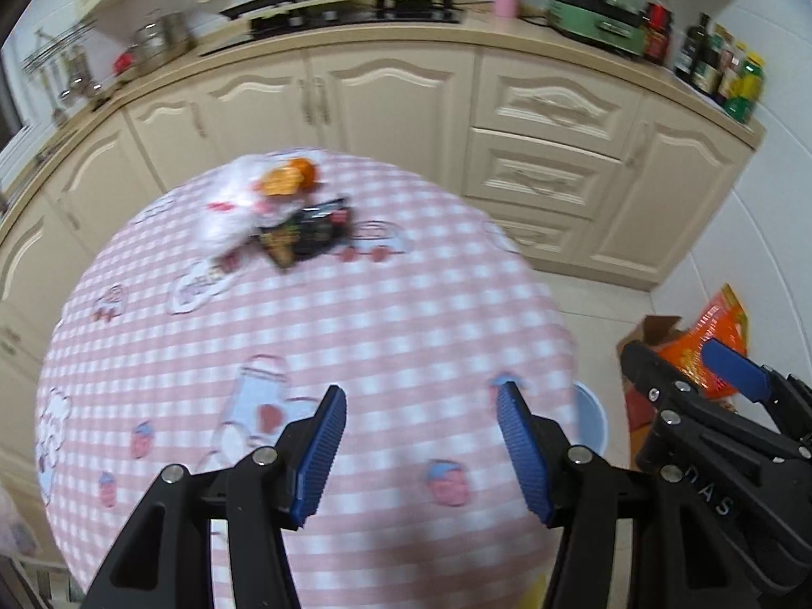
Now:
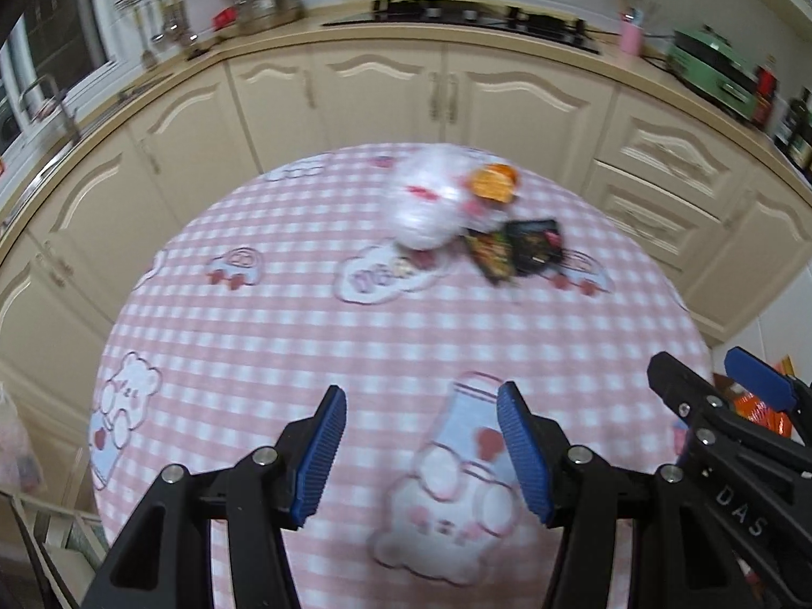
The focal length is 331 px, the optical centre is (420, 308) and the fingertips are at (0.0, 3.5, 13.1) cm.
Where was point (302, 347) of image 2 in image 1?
[146, 357]
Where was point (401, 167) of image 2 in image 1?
[212, 187]
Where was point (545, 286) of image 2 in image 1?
[332, 262]
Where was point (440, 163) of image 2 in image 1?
[238, 174]
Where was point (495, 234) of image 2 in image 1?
[285, 225]
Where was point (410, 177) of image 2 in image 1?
[213, 195]
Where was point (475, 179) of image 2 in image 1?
[267, 180]
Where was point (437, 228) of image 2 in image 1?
[229, 234]
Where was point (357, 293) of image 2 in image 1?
[181, 305]
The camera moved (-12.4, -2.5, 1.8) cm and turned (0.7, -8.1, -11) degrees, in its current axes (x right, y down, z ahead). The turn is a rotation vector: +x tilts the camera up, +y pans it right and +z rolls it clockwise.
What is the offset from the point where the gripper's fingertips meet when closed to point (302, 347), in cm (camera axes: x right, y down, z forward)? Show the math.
Match in image 1: (146, 357)
Lens distortion: too large to triangulate
Depth ≈ 22.2 cm
Right of the camera ≈ -8.3 cm
Down from the camera ≈ 2.8 cm
From the fingertips = (right, down, depth) - fingertips = (-8.3, 2.8, 22.2) - (0.0, 3.5, 13.1) = (-8.3, -0.7, 9.1) cm
Between the fingers? no
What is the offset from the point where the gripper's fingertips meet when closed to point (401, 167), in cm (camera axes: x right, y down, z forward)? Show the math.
Match in image 1: (212, 187)
Lens distortion: too large to triangulate
Depth ≈ 26.8 cm
Right of the camera ≈ -1.6 cm
Down from the camera ≈ -12.2 cm
From the fingertips = (right, down, depth) - fingertips = (-1.6, -12.2, 26.8) - (0.0, 3.5, 13.1) = (-1.6, -15.7, 13.7) cm
Between the fingers? no
